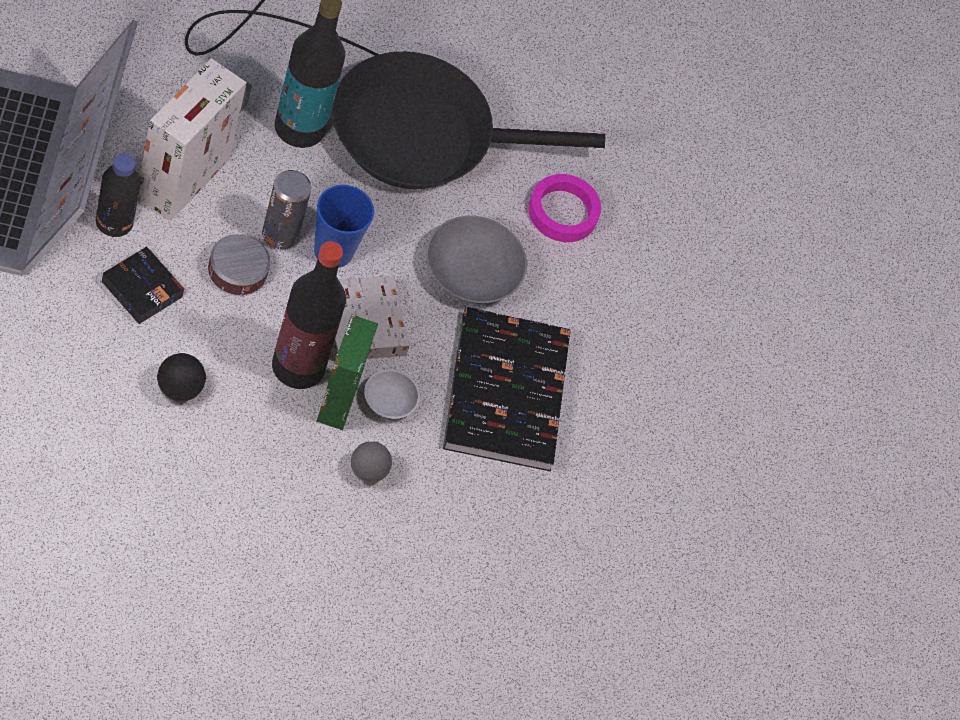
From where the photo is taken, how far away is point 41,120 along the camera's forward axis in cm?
417.1

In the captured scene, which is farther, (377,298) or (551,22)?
(551,22)

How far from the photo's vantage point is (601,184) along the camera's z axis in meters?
4.324

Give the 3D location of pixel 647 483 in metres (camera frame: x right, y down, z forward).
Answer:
(0.235, 0.173, 4.078)

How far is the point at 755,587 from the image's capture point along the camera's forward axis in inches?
158.59

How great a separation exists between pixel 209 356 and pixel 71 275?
0.227 m

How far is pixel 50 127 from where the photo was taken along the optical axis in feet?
13.669

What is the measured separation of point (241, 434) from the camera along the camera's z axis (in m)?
3.990

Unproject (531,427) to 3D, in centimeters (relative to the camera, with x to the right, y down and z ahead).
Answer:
(7.2, 9.4, 406.2)

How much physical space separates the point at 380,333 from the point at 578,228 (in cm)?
36.3

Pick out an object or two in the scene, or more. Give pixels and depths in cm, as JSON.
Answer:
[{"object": "bowl", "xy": [392, 394], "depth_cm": 406.5}]

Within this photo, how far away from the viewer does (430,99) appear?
433.6 centimetres

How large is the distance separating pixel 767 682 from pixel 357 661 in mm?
565

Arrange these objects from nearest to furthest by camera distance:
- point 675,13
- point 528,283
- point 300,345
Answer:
1. point 300,345
2. point 528,283
3. point 675,13

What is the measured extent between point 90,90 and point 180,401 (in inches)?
18.94

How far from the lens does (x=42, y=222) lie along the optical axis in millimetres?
4045

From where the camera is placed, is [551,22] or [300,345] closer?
[300,345]

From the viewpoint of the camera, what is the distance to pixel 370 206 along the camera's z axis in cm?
409.1
